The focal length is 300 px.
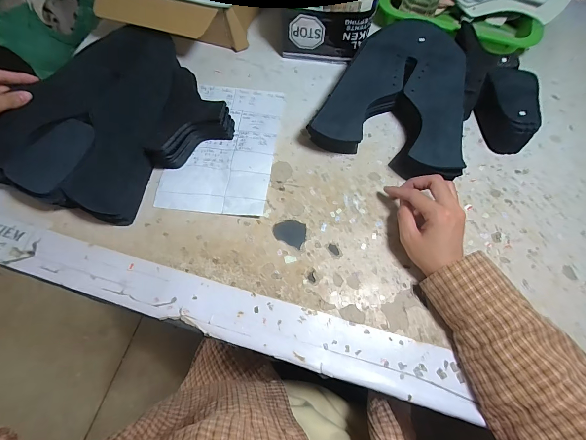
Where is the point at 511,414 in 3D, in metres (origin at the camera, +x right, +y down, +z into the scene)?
(0.208, 0.185, 0.284)

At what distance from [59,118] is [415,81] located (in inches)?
18.85

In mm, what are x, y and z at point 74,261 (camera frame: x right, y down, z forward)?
(-270, 51, 369)

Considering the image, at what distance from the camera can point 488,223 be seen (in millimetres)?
390

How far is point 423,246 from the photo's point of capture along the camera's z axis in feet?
1.09

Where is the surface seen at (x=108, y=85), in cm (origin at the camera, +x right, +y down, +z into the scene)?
(-25.5, -18.7, 41.4)

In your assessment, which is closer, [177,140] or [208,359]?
[177,140]

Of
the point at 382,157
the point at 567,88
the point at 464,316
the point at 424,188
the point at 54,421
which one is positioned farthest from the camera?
the point at 54,421

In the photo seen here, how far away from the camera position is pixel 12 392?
1102mm

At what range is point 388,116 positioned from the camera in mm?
454

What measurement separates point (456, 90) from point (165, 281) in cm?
45.3

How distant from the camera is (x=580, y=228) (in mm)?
391

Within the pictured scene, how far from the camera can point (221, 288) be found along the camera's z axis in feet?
1.17

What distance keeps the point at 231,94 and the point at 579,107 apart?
1.770 ft

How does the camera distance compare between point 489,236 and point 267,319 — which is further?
point 489,236

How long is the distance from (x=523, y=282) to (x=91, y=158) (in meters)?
0.55

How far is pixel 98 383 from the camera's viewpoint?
1094 mm

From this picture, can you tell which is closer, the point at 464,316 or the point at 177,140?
the point at 464,316

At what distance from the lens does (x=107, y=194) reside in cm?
36.5

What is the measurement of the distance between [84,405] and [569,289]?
1420mm

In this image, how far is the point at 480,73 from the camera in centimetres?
42.3

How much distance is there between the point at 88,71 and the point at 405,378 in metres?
0.57

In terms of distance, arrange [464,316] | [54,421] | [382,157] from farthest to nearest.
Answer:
[54,421] > [382,157] > [464,316]
